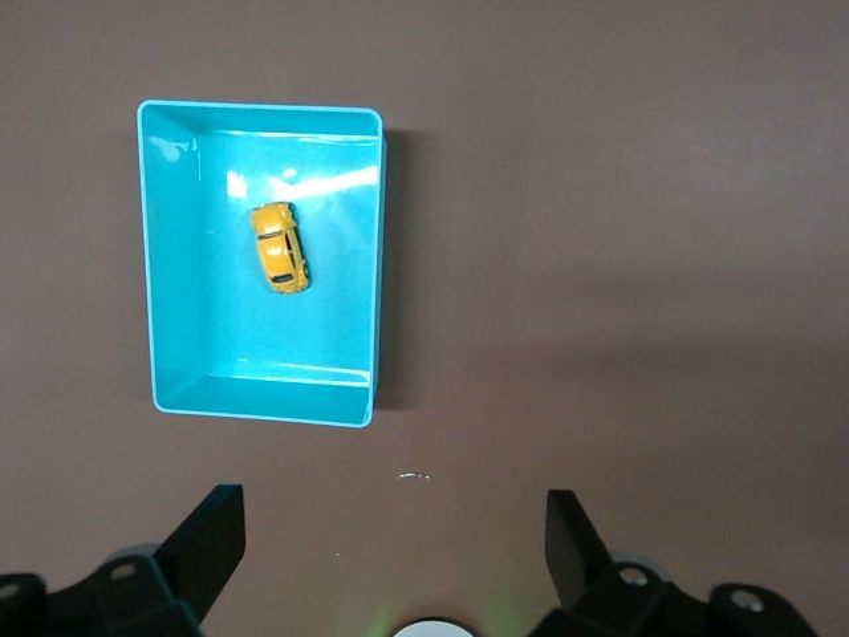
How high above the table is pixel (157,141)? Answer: 2.8 inches
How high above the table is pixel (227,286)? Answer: 0.0 inches
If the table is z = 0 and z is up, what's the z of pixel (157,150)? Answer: 2.8 inches
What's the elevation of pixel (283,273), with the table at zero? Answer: 1.0 inches
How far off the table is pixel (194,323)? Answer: 1.2 inches
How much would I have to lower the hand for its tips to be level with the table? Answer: 18.2 inches
